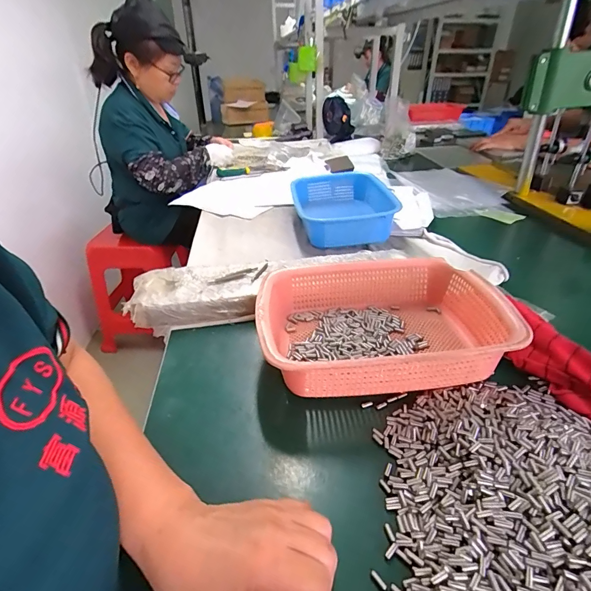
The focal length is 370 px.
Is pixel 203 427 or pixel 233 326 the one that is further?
pixel 233 326

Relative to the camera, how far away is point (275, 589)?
0.226 meters

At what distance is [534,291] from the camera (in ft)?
2.097

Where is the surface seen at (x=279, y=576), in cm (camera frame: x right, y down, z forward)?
(-1.0, 17.4, 22.8)

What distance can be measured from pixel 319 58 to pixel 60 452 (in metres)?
1.525

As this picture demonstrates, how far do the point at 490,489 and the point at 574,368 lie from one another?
7.67 inches

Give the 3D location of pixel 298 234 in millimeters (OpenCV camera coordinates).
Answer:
(7, -136, 819)

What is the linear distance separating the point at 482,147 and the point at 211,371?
4.669 ft

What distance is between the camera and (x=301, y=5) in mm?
1470

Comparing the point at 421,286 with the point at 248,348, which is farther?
the point at 421,286

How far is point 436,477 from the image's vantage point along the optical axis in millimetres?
332

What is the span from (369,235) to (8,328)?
63.9 cm

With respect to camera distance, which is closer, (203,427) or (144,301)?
(203,427)

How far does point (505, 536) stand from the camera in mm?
287

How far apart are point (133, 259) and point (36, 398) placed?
1.325 metres

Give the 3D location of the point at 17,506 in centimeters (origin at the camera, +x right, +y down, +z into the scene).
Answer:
(-12.2, 9.3, 16.2)

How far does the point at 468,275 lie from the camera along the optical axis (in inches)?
19.82

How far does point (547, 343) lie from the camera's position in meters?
0.442

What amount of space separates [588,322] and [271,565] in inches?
26.89

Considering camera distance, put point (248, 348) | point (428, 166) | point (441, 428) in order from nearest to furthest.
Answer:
point (441, 428) < point (248, 348) < point (428, 166)

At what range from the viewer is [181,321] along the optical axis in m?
0.530

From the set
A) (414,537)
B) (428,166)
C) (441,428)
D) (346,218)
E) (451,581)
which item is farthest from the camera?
(428,166)

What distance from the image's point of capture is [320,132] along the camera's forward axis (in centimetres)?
159.9
